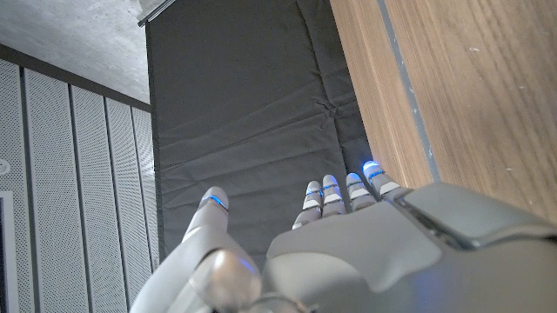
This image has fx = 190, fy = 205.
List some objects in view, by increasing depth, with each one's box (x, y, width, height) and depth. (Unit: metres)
1. wooden panel: [331, 0, 101, 187], 0.319 m
2. black fabric curtain: [148, 0, 224, 269], 0.722 m

